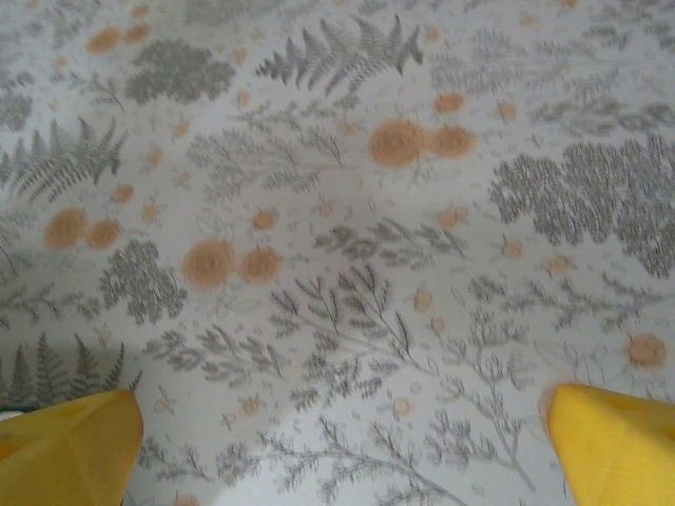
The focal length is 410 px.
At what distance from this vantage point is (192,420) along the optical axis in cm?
26.7

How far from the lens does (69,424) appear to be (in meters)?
0.07

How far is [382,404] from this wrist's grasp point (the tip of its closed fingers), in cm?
16.8

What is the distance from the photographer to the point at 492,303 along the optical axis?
261 millimetres

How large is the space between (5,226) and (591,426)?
1.506ft

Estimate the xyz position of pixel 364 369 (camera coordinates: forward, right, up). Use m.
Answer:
(0.260, 0.015, -0.074)

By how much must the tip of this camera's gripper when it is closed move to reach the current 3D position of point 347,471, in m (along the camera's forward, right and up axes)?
(0.145, 0.003, -0.092)

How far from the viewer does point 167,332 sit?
296mm

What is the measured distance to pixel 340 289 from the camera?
28.5 centimetres

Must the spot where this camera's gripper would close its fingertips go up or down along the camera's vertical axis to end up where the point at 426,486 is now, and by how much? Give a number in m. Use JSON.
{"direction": "down", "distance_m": 0.095}

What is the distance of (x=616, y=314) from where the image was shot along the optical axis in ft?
0.80

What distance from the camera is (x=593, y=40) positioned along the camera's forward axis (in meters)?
0.33

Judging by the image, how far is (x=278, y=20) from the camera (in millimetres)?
413

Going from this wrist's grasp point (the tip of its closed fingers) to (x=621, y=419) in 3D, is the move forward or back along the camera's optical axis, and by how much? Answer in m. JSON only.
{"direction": "back", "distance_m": 0.021}

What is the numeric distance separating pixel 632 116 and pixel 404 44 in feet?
0.63

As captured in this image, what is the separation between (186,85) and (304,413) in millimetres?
326

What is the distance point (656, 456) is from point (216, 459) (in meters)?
0.25

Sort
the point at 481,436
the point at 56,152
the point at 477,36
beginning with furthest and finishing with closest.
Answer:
the point at 56,152
the point at 477,36
the point at 481,436

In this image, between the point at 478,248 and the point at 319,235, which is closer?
the point at 478,248

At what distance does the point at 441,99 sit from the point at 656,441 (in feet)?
1.02

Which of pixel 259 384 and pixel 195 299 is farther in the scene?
pixel 195 299

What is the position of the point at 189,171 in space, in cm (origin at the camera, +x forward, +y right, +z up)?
(35.4, -13.0, 7.0)

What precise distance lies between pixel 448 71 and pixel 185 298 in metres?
0.28

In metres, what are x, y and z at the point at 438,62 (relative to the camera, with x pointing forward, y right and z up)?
(0.351, 0.084, 0.163)

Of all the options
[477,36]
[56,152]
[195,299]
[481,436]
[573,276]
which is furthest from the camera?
[56,152]

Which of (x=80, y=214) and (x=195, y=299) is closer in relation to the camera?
(x=195, y=299)

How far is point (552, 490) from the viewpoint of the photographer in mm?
216
